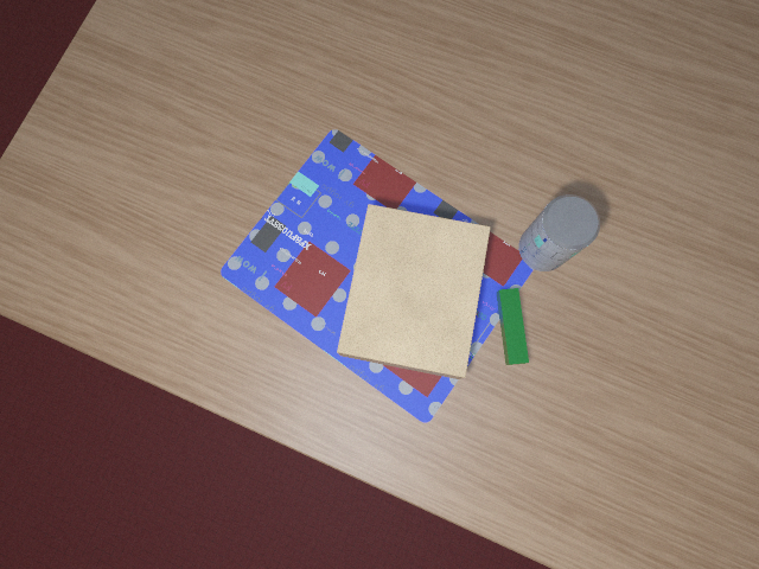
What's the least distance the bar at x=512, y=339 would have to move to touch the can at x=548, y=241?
4 cm
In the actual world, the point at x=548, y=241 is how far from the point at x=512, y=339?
14 cm
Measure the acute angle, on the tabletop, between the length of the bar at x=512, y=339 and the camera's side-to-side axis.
85°
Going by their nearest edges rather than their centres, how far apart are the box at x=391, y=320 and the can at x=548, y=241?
5 cm
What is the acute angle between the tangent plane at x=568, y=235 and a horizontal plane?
0°
